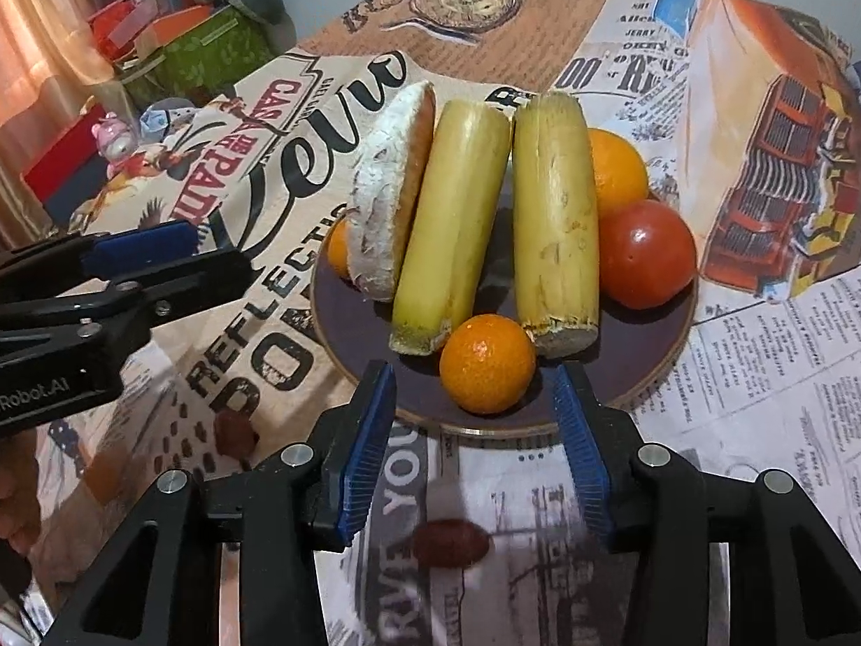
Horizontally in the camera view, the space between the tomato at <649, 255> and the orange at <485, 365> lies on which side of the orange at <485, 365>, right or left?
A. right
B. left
A.
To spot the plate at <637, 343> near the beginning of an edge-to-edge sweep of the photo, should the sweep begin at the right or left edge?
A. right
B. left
A.
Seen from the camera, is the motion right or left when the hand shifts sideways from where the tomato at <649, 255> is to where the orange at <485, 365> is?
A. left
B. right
A.
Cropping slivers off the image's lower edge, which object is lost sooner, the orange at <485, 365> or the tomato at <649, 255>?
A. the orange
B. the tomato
A.
